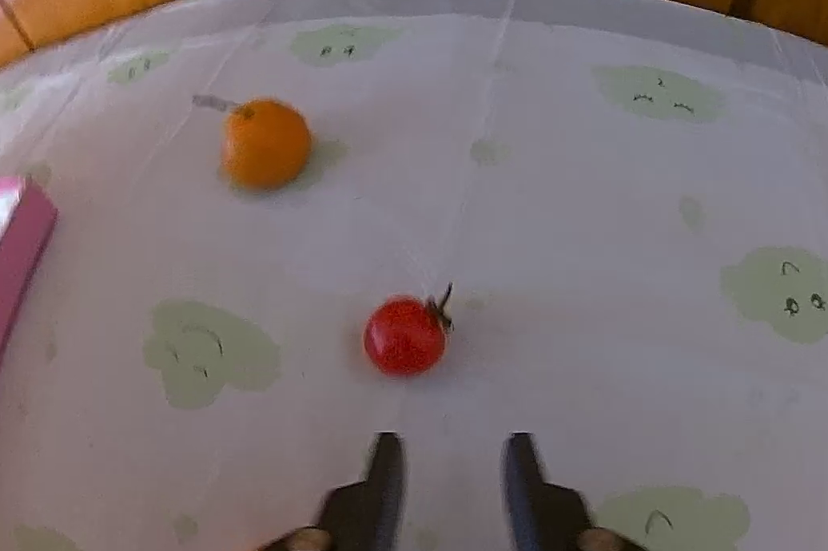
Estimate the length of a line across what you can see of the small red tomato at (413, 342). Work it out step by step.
Physical span ≈ 2.5 cm
Endpoints: (403, 296), (420, 373)
Span in the image = √((420 − 403)² + (373 − 296)²) = 79 px
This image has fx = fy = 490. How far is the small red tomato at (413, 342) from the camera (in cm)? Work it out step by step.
Distance = focal length × physical span ÷ span in the image = 490 × 2.5 ÷ 79 = 15.5 cm
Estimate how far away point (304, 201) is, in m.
0.201
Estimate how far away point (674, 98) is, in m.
0.215
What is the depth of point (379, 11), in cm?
26.3
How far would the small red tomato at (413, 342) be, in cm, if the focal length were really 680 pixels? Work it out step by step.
Distance = focal length × physical span ÷ span in the image = 680 × 2.5 ÷ 79 = 21.5 cm
